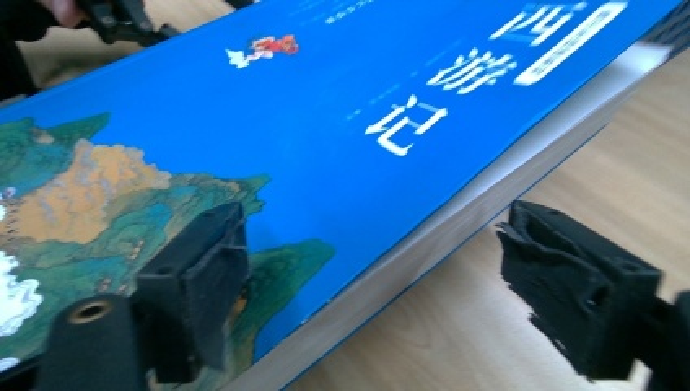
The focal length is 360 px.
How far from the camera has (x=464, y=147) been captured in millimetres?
139

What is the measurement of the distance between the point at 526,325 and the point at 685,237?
0.119 meters

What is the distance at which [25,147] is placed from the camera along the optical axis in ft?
0.493

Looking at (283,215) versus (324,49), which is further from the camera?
(324,49)

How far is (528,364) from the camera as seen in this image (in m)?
0.178

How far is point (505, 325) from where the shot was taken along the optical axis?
0.189 meters

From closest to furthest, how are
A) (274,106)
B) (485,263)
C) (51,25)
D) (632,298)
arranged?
(632,298), (274,106), (485,263), (51,25)

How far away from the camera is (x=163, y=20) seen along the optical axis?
0.383m

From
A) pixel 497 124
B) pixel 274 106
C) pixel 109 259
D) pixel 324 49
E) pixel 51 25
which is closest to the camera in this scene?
pixel 109 259

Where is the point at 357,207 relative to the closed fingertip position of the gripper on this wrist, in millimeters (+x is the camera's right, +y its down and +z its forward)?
(-5, -3, 0)

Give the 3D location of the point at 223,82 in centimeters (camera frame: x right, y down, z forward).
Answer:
(-6.0, -5.7, 17.7)

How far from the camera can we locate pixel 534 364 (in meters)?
0.178

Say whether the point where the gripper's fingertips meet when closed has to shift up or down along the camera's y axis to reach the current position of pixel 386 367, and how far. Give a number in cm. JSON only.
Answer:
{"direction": "down", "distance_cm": 8.2}

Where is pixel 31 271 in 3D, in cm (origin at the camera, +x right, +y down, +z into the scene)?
(-9.1, 2.2, 10.2)

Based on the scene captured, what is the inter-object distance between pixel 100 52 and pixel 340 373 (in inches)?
15.02

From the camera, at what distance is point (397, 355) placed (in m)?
0.183

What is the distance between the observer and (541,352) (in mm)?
181

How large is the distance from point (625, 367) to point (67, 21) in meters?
0.344

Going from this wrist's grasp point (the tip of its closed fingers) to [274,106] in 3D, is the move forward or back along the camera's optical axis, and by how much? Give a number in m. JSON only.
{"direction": "forward", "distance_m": 0.052}

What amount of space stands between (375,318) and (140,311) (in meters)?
0.151

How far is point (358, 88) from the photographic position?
0.549ft

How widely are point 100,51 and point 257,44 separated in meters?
0.265

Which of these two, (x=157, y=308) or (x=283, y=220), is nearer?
(x=157, y=308)

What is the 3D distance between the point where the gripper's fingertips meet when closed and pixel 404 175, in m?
0.021

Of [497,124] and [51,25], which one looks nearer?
[497,124]

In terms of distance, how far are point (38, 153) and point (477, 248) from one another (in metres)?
0.225

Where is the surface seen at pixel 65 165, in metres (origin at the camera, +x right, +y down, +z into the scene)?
(-0.112, -0.012, 0.141)
